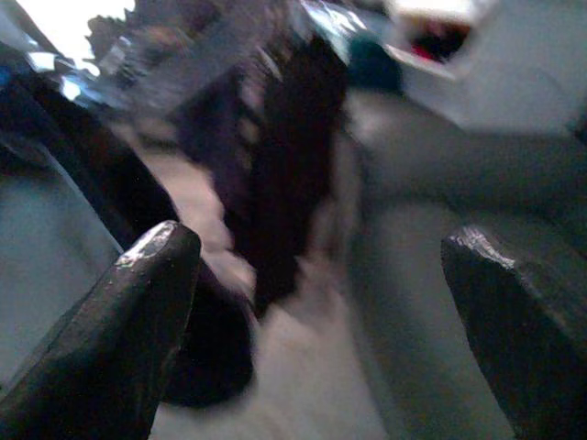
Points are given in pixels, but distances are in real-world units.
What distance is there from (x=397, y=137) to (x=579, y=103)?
409mm

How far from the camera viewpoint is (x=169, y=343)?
8.1 cm

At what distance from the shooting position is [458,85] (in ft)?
2.43

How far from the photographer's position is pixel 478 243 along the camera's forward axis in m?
0.09

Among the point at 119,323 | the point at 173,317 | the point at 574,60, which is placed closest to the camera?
the point at 119,323

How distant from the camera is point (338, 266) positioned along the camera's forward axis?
84.5 cm

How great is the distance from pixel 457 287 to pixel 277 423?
2.720 ft

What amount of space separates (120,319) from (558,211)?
0.99 meters

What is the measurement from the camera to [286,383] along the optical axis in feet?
2.88

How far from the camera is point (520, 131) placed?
82.2 centimetres

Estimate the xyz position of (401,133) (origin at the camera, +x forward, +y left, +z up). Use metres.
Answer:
(0.796, -0.234, 0.181)

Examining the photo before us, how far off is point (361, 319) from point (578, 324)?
692 mm

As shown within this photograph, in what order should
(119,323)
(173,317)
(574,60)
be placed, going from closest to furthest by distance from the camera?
(119,323) < (173,317) < (574,60)

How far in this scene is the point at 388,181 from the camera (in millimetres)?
764

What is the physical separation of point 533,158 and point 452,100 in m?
0.23

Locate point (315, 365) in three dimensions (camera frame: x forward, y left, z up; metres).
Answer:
(0.923, -0.059, -0.369)

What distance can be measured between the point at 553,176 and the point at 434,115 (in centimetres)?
29.1

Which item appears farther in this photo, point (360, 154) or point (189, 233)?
point (360, 154)

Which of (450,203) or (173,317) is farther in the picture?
(450,203)

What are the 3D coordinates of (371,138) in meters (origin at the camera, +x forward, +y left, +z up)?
(0.790, -0.170, 0.168)

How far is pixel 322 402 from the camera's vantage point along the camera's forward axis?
846 mm

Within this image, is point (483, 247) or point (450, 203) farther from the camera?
point (450, 203)

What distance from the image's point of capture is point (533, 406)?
0.07 metres
